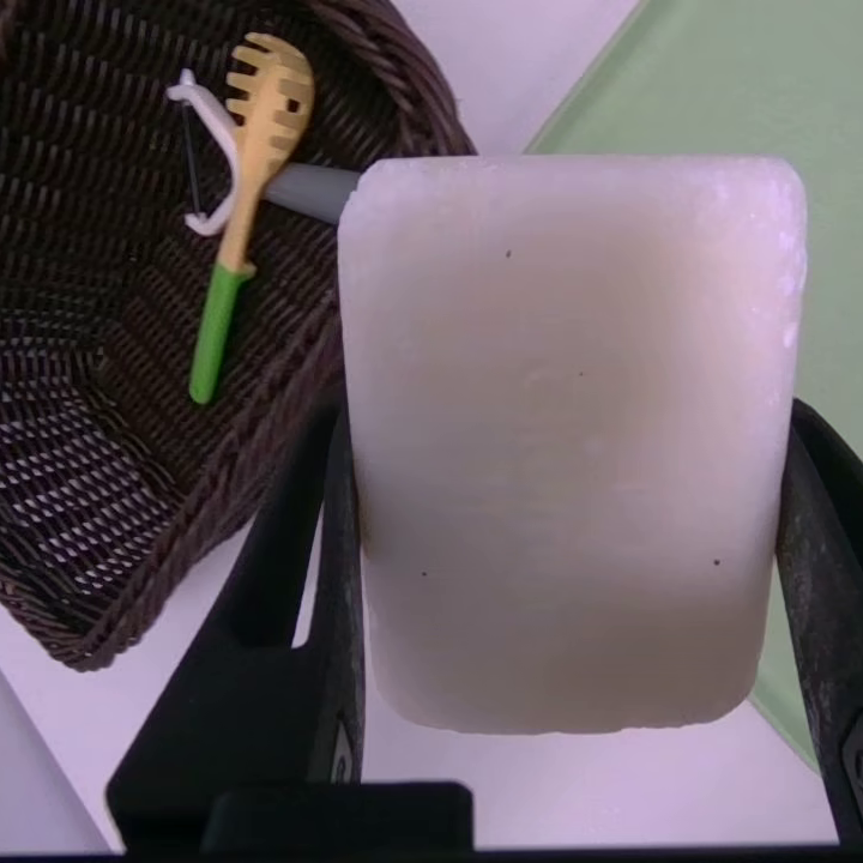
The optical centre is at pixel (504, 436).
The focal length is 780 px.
so where's the white soap bar relative to the camera? x, y, z please, in centimetres, axes x right, y down, z forward.
(0.9, -2.0, 10.4)

where is the green handle relative to the camera? answer as x, y, z in centimetres, using x right, y down, z forward.
(-12.4, -6.8, 34.3)

